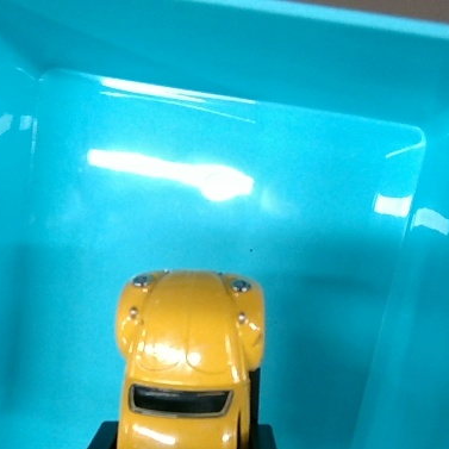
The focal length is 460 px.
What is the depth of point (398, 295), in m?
0.26
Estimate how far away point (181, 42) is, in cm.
19.4
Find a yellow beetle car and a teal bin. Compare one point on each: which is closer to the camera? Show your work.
Yellow beetle car: pixel (188, 326), depth ≈ 14.0 cm
Teal bin: pixel (351, 160), depth ≈ 25.5 cm
Comparison: 14.0 < 25.5
Answer: yellow beetle car
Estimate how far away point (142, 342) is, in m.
0.14
